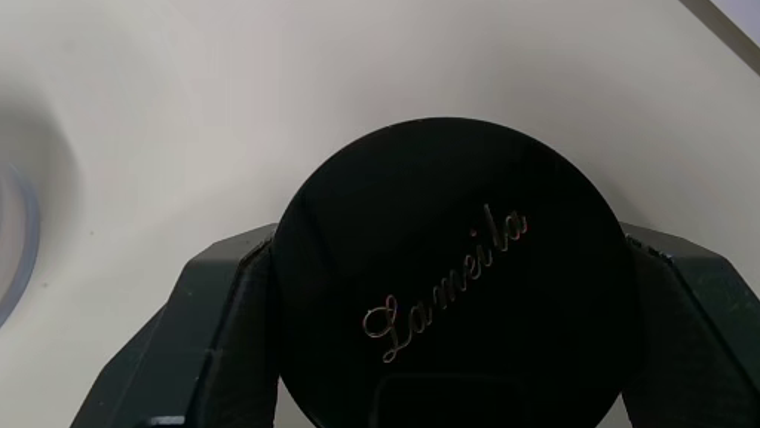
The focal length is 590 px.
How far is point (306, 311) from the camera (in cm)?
7.6
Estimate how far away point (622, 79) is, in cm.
11.7
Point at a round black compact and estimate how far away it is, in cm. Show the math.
Pixel: (456, 290)
Edges: (280, 321), (632, 282)
Size in pixels = √((632 − 280)² + (321 − 282)²) = 354 px
Real size ≈ 4.7 cm
Distance = focal length × real size / size in pixels = 590 × 4.7 / 354 = 7.8 cm
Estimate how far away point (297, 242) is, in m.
0.079
